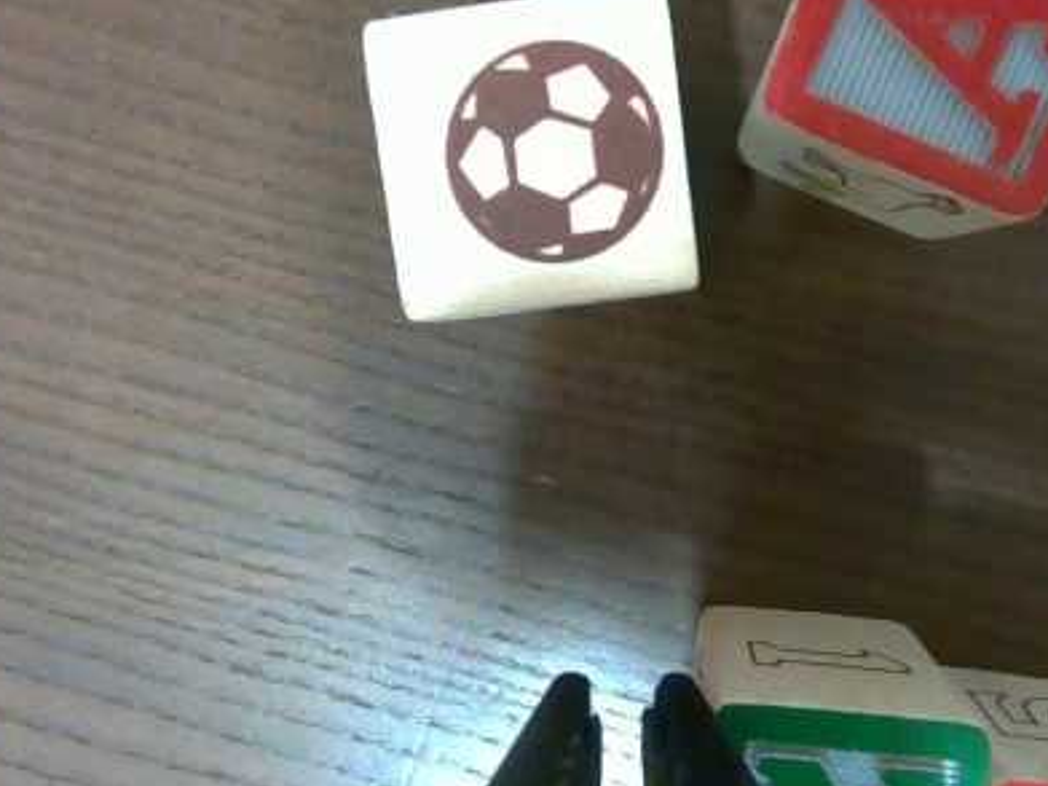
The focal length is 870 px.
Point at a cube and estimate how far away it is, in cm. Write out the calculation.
Location: (518, 84)
Endpoints: (512, 2), (555, 305)
Size in pixels = sqrt((555 - 512)^2 + (305 - 2)^2) = 306 px
Physical size ≈ 2.9 cm
Depth = focal length * physical size / size in pixels = 870 * 2.9 / 306 = 8.2 cm
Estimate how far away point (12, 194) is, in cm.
11.8
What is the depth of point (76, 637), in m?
0.13
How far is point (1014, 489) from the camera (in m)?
0.12
